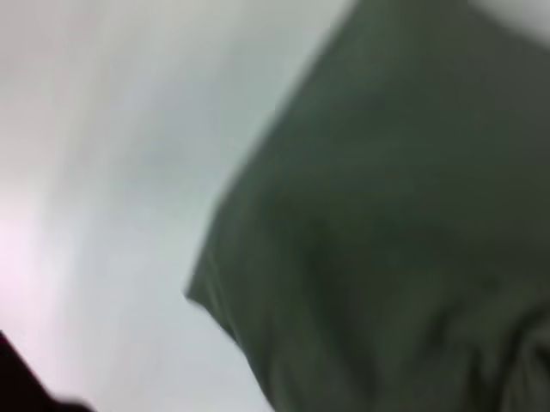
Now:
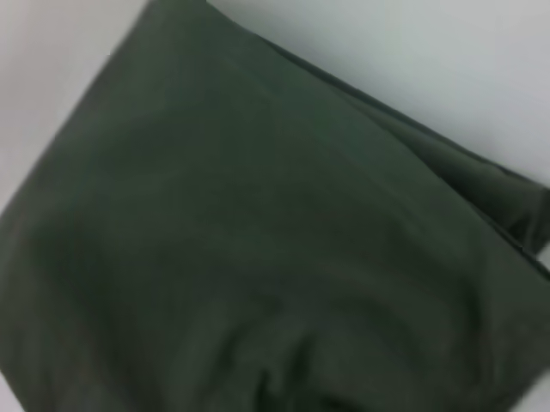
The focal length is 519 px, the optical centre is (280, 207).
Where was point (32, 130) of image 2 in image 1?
[247, 100]
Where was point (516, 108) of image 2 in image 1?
out of view
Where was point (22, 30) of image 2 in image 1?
[244, 13]
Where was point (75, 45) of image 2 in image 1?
[289, 24]
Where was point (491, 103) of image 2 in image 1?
out of view
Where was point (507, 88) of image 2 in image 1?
out of view
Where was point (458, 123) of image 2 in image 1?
out of view
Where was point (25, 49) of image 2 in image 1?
[245, 29]
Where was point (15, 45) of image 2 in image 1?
[236, 27]
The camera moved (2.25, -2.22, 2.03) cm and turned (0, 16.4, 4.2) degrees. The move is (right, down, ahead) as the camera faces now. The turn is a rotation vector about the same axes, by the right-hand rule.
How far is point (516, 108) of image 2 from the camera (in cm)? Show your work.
Match in image 1: out of view, so can't triangulate
Estimated depth ≈ 24.7 cm
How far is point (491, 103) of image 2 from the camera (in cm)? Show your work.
Match in image 1: out of view, so can't triangulate
Estimated depth ≈ 25.1 cm
